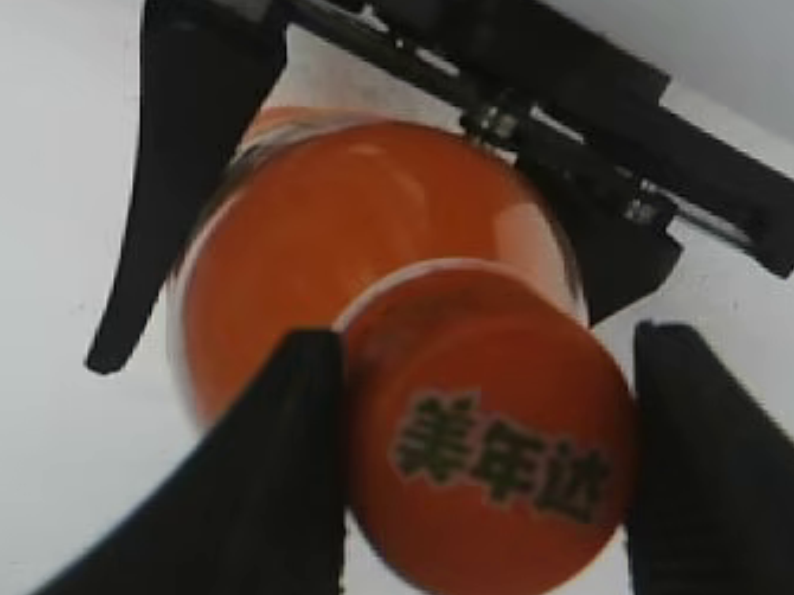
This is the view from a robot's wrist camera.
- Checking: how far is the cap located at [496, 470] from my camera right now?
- ~0.109 m
